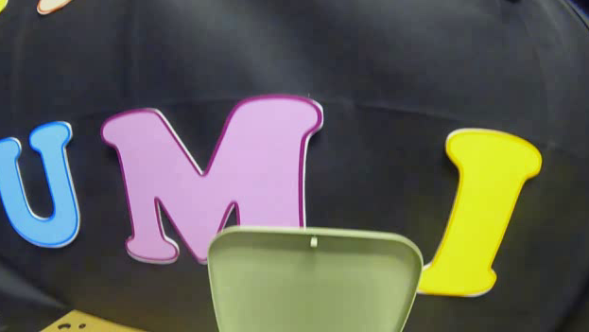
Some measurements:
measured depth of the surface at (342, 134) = 41cm
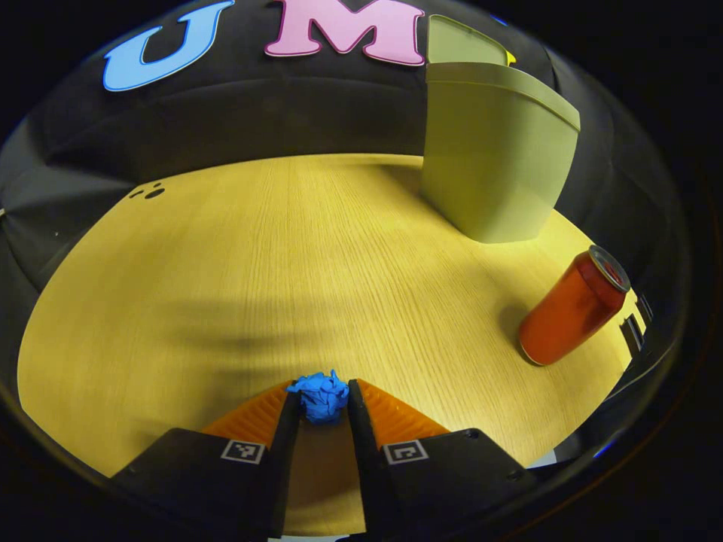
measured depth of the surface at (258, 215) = 29cm
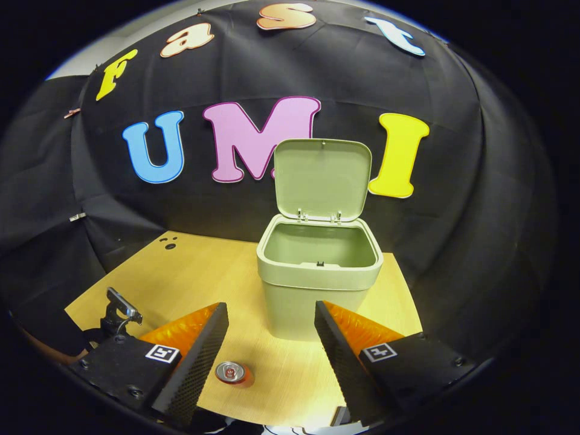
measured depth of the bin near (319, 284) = 28cm
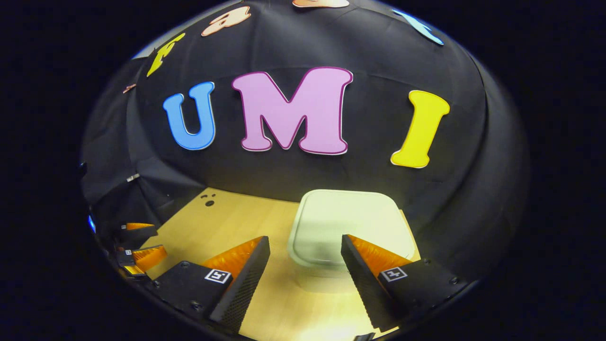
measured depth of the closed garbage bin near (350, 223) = 25cm
